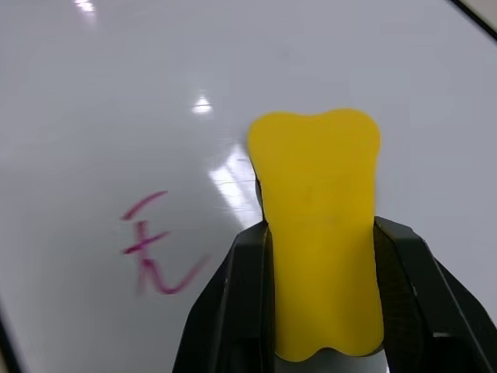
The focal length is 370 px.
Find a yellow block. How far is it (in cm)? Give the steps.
Position in the image: (313, 161)
Opposite edges: (311, 115), (332, 346)
Apparent span = sqrt((332 - 311)^2 + (346 - 115)^2) = 232 px
Actual span: about 6.2 cm
Distance = focal length * actual span / apparent span = 370 * 6.2 / 232 = 9.9 cm
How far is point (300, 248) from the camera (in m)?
0.09
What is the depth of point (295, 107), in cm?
12.9
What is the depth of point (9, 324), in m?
0.10
